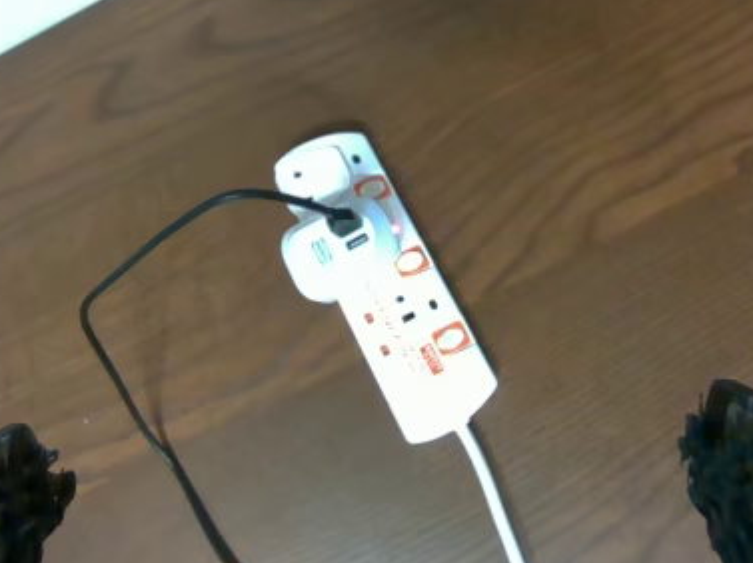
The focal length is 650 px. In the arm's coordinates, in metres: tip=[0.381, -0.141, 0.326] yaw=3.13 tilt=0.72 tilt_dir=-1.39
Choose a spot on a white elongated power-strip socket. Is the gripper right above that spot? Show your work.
White elongated power-strip socket: pixel (430, 370)
Spot straight below the gripper: (434, 416)
Gap right in the picture ≈ -0.001 m
Gap up in the picture ≈ 0.027 m
Picture right, in the arm's axes = (cos(yaw), sin(yaw)) = (cos(3.13), sin(3.13)) = (-1.000, 0.012)
Picture up, in the arm's axes = (-sin(yaw), cos(yaw)) = (-0.012, -1.000)
Move = gap right · picture right + gap up · picture up = -0.001 · (-1.000, 0.012) + 0.027 · (-0.012, -1.000) = (0.001, -0.027) m
Goal = tip + move = (0.381, -0.141) + (0.001, -0.027) = (0.382, -0.168) m
Distance to move = √(0.001² + (-0.027)²) = 0.027 m
Lined up (within 0.02 m)? 0.027 ≥ 0.02, so no
